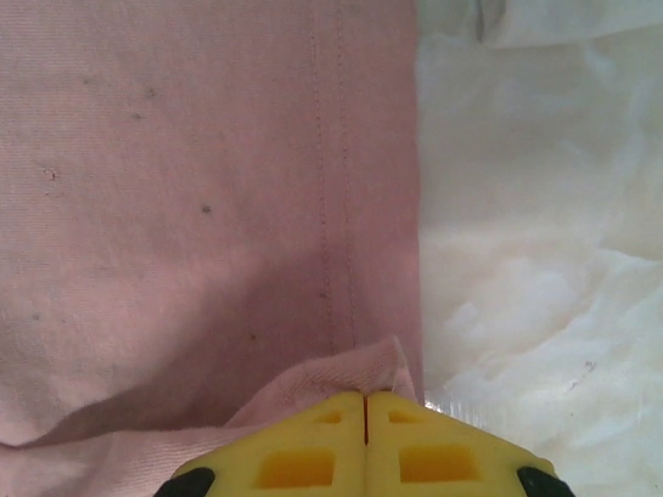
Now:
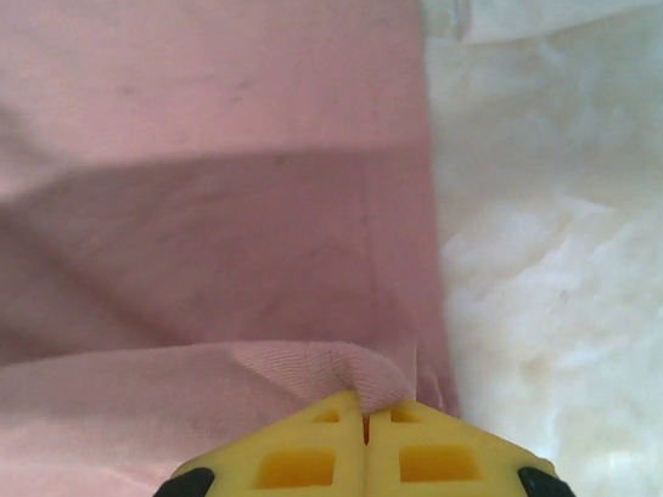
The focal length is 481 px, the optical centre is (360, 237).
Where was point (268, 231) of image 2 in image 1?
[216, 308]
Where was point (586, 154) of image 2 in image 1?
[629, 195]
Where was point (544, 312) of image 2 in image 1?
[565, 386]
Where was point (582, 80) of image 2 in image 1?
[631, 98]
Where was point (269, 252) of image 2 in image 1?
[220, 335]
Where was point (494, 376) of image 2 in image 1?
hidden
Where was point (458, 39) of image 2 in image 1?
[478, 37]
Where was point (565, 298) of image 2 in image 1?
[590, 368]
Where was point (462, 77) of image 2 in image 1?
[482, 91]
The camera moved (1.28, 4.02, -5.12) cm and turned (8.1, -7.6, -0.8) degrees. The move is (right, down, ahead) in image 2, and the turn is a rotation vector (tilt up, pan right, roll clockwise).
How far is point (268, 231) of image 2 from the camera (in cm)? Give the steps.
Same point in image 1: (216, 308)
Lens distortion: small
Corrected for the turn = (216, 308) rotated by (-8.1, 7.6, 0.8) degrees = (279, 375)
Parallax in y = 375 - 231 = 144 px
Pixels from centre = 375 - 237 = 138 px
Depth = (focal length * move down - pixels from centre * move ahead) / parallax = (481 * 4.02 - 138 * (-5.12)) / 144 = (1933.62 - (-706.56)) / 144 = 2640.18 / 144 = 18.3 cm
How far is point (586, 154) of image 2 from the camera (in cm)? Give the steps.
Same point in image 1: (629, 195)
Lens distortion: small
Corrected for the turn = (629, 195) rotated by (-8.1, 7.6, 0.8) degrees = (720, 267)
Parallax in x = 720 - 586 = 134 px
Pixels from centre = 720 - 360 = 360 px
Depth = (focal length * move right - pixels from centre * move ahead) / parallax = (481 * 1.28 - 360 * (-5.12)) / 134 = (615.68 - (-1843.2)) / 134 = 2458.88 / 134 = 18.3 cm
